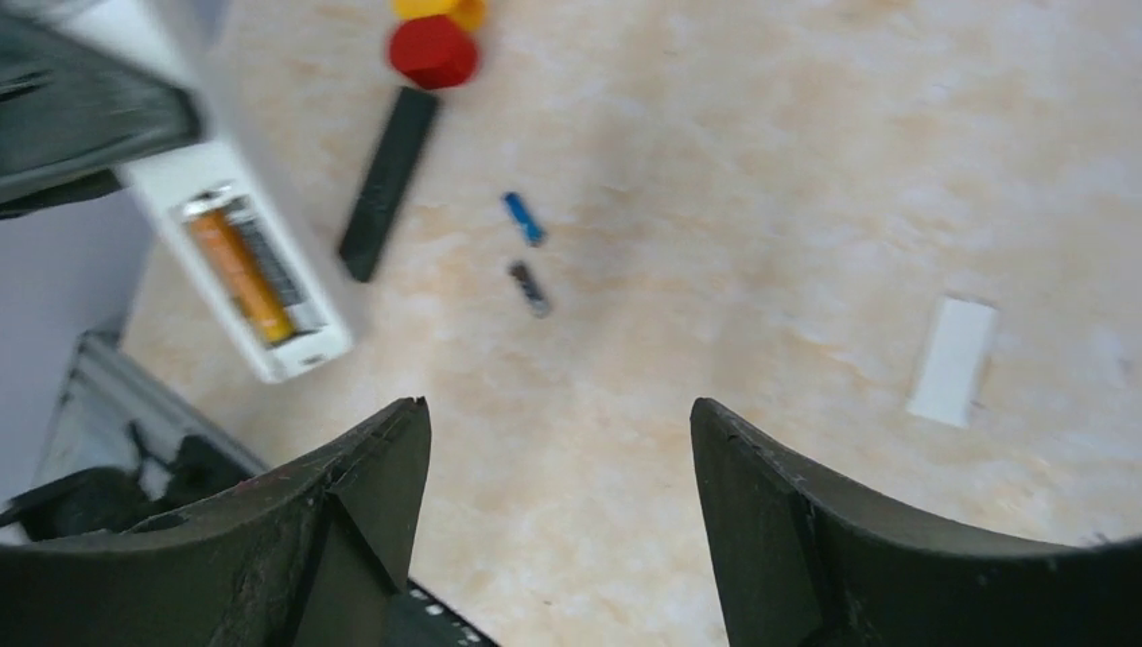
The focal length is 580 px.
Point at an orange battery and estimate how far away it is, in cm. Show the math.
Pixel: (220, 239)
Edge pixels: (203, 214), (283, 340)
Apparent size = √((283 − 203)² + (340 − 214)²) = 149 px
Actual size ≈ 4.4 cm
Distance = focal length × actual size ÷ apparent size = 580 × 4.4 ÷ 149 = 17.1 cm
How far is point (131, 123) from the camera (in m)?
0.16
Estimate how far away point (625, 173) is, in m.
0.37
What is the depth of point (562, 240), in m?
0.39
